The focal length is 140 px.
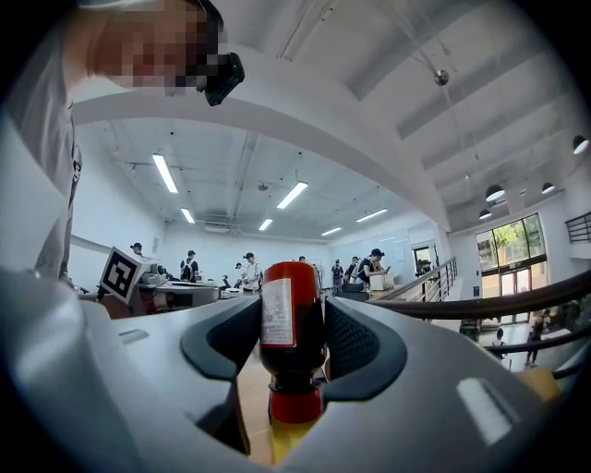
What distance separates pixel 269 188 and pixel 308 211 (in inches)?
89.30

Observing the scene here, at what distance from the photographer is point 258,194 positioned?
173.81 inches

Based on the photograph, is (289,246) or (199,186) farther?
(289,246)

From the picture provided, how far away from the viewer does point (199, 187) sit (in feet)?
11.45

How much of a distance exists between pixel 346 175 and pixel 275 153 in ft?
7.05

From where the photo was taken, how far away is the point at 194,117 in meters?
0.63

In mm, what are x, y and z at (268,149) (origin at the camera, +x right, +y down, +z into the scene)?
(-629, -1809, 2750)

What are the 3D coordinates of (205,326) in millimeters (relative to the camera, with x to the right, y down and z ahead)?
(-40, 42, 48)

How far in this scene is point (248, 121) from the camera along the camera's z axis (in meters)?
0.75

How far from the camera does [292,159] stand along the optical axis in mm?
3124

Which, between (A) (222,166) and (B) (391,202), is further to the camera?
(B) (391,202)

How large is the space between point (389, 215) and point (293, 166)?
4425mm

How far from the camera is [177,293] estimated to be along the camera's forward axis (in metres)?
0.15

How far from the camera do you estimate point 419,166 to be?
2973mm

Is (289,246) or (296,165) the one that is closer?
(296,165)

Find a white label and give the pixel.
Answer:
[276, 312]

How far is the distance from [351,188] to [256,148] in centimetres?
334.2

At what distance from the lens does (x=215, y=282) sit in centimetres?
500.8
